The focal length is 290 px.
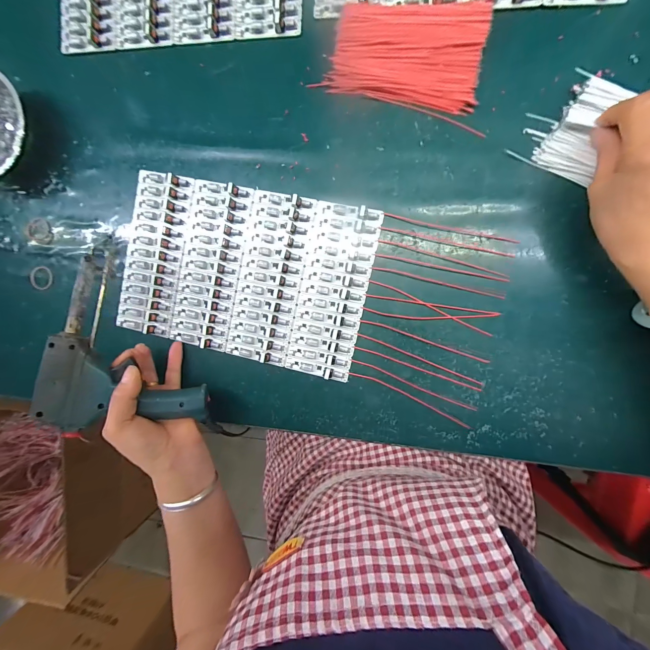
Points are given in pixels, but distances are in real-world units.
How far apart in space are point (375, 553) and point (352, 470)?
0.528ft

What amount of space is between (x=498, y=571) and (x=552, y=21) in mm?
475

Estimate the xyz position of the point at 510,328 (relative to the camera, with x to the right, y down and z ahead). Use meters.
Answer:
(0.195, 0.004, 0.307)

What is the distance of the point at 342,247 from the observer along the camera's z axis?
1.070ft

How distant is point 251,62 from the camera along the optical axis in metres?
0.325

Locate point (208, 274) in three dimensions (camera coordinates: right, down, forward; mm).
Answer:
(-137, -59, 344)

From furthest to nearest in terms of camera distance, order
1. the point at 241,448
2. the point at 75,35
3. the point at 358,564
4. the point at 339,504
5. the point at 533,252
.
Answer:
the point at 241,448 → the point at 75,35 → the point at 533,252 → the point at 339,504 → the point at 358,564

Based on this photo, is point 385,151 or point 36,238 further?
point 36,238

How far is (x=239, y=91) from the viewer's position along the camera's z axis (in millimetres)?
330

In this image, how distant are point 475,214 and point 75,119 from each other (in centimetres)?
49.3

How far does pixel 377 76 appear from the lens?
30.4 centimetres

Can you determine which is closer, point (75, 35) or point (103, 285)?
point (103, 285)

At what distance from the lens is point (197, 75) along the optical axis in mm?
331

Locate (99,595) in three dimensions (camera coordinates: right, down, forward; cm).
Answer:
(-82.4, 98.7, 106.7)

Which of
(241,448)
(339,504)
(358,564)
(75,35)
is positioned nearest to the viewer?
(358,564)

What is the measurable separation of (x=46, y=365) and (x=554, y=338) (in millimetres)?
505

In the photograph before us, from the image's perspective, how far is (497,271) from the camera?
30.3cm

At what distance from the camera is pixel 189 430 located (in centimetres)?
31.2

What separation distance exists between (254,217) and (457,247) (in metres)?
0.229

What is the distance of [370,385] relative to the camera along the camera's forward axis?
330 millimetres

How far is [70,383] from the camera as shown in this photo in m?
0.285

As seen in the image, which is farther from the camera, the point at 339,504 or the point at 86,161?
the point at 86,161
